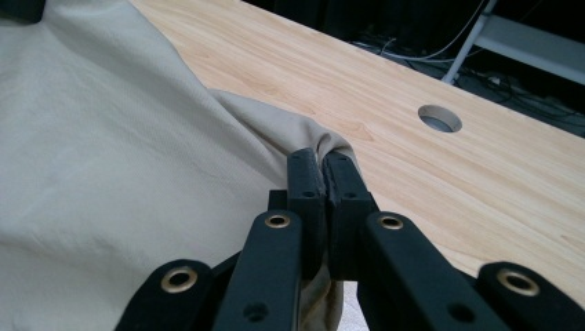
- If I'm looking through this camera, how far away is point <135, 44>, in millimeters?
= 163
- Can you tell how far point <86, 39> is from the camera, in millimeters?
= 172
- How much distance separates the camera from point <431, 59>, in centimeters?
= 183.1
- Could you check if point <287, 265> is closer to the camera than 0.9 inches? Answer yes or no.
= No.
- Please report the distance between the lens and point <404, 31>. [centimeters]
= 185.9
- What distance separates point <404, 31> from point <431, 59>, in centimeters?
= 24.4
